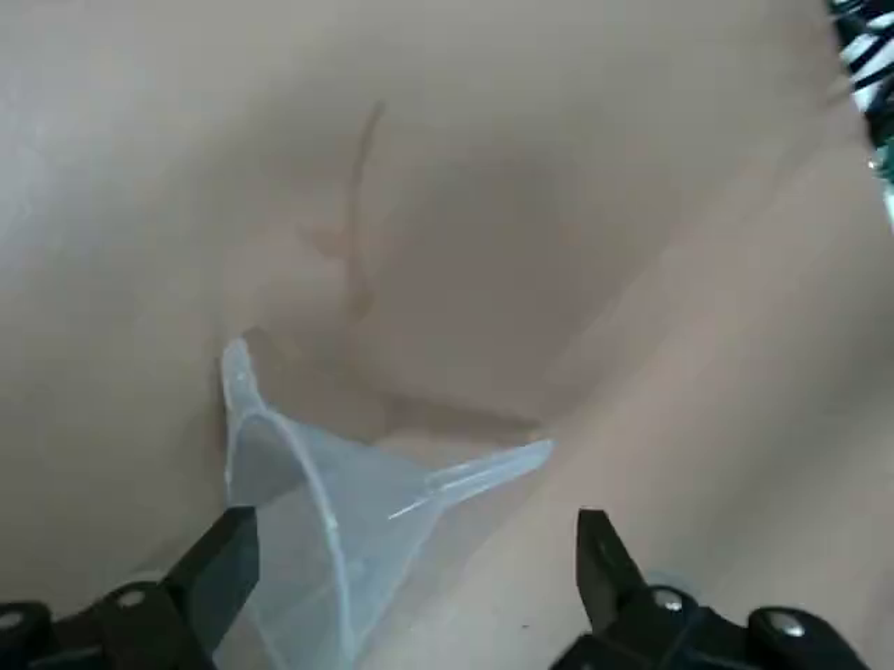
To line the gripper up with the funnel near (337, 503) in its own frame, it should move 3.8 centimetres left and 2.1 centimetres down.
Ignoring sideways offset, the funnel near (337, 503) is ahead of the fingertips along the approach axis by 5.8 centimetres.
